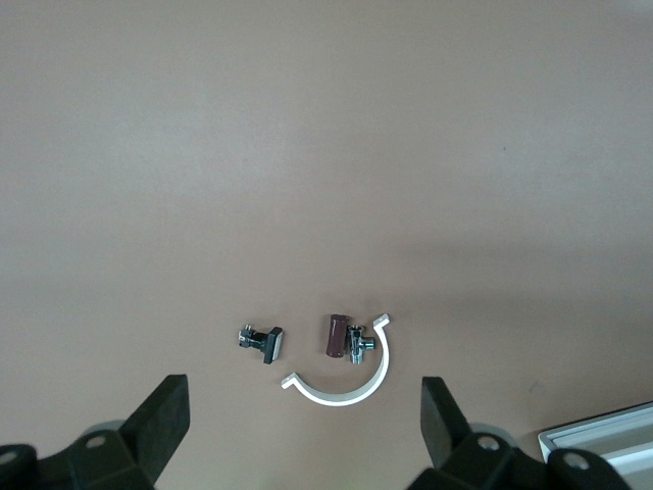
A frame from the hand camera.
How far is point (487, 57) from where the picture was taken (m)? approximately 0.561 m
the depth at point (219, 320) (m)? approximately 0.624 m
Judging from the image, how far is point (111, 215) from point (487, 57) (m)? approximately 0.602 m
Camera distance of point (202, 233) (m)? approximately 0.603 m
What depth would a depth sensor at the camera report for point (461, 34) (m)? approximately 0.556 m
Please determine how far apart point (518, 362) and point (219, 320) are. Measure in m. approximately 0.482 m
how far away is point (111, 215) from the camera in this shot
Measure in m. approximately 0.600 m
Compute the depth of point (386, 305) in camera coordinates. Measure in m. approximately 0.617 m
